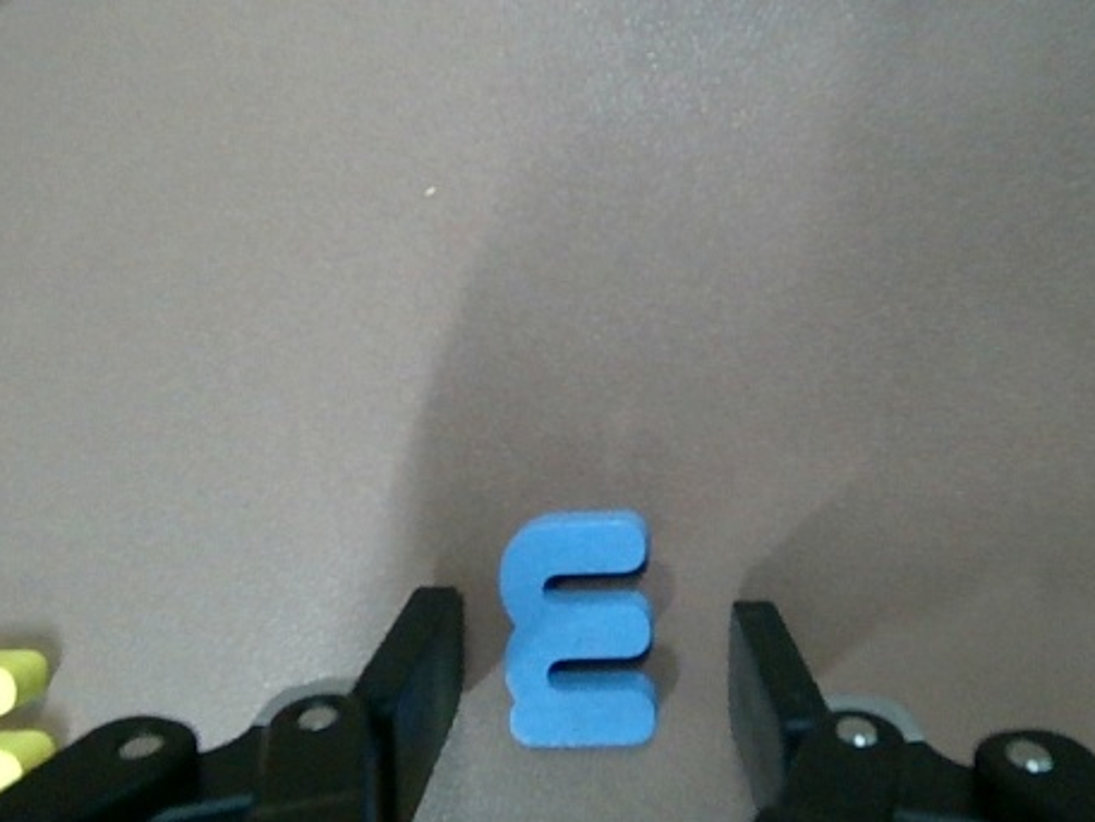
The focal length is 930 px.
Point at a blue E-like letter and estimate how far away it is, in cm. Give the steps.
Location: (576, 629)
Edges: (571, 514), (584, 746)
Size in the image = √((584 - 571)² + (746 - 514)²) = 232 px
True size ≈ 3.8 cm
Distance from the camera = focal length · true size / size in the image = 930 · 3.8 / 232 = 15.2 cm
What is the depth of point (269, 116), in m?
0.157
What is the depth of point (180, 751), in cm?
10.7
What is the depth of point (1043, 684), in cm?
14.9
